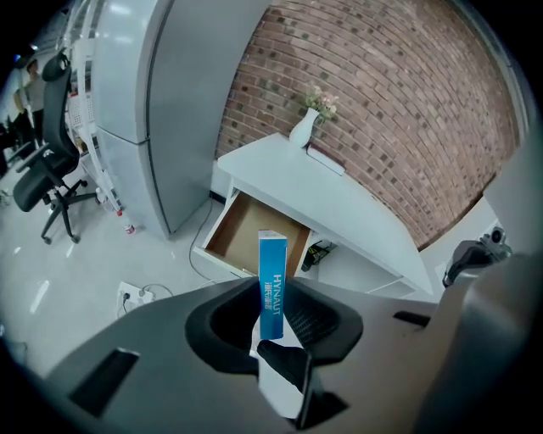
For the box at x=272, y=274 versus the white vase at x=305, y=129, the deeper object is the white vase.
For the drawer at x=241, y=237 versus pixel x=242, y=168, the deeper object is the drawer at x=241, y=237.
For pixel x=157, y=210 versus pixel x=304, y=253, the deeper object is pixel x=157, y=210.
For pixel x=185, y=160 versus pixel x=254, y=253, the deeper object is pixel x=185, y=160.
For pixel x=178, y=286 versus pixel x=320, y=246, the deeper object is pixel x=320, y=246.
